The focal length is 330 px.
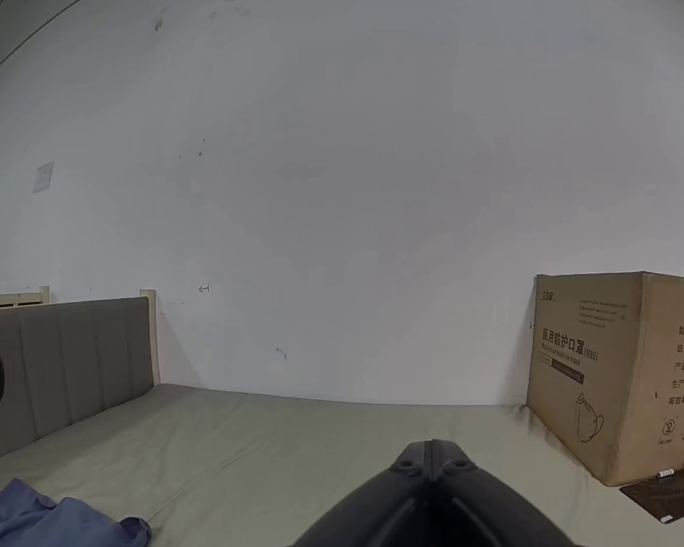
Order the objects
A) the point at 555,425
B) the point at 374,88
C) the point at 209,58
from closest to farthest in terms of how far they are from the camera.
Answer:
the point at 555,425 < the point at 374,88 < the point at 209,58

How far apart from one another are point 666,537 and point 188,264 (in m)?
1.628

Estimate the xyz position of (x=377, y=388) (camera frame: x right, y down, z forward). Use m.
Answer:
(0.117, 0.412, 1.151)

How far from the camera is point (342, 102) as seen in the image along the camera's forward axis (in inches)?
47.49

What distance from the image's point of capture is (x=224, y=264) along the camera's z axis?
1.261 meters

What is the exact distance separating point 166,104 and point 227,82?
1.070ft

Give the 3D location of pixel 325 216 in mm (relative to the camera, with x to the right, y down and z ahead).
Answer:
(-63, -205, 1202)

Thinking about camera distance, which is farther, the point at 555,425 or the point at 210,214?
the point at 210,214

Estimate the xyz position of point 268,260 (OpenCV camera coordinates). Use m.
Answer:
(-0.273, -0.049, 1.231)

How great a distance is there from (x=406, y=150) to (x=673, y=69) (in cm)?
152.7

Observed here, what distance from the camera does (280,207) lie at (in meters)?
1.230

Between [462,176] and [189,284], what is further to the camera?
[189,284]

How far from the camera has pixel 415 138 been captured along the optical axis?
1.155 meters

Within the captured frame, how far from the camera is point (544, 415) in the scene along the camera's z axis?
867 mm

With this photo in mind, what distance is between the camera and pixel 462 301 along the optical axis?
1.114 meters

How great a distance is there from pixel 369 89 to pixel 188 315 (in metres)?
1.113

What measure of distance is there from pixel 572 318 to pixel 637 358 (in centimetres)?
31.0

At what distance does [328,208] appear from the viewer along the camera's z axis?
3.939ft

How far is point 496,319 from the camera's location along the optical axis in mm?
1091

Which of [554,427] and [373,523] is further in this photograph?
[554,427]

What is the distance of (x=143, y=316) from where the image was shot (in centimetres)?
121.5

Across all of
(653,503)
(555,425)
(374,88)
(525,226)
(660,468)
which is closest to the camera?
(653,503)

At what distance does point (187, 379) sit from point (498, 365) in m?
1.239
